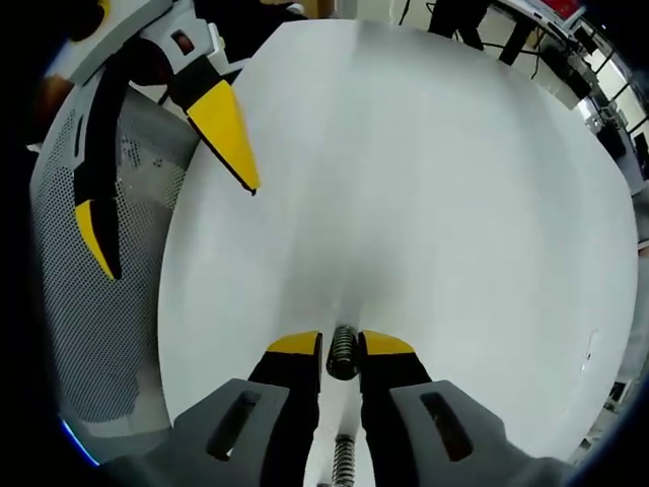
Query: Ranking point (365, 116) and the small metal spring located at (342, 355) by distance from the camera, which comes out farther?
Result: Of the two, point (365, 116) and the small metal spring located at (342, 355), the farther is point (365, 116).
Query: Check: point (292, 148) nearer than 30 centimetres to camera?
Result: Yes.
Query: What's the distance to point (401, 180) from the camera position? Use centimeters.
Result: Measured from the camera, point (401, 180) is 15.1 centimetres away.
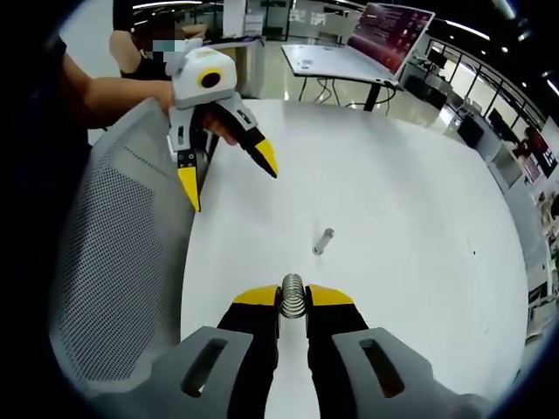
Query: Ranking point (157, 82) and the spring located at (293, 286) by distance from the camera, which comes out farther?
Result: Of the two, point (157, 82) and the spring located at (293, 286), the farther is point (157, 82).
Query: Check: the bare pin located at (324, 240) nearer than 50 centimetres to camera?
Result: Yes.
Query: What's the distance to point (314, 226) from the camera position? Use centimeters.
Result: Measured from the camera, point (314, 226) is 26.9 centimetres away.
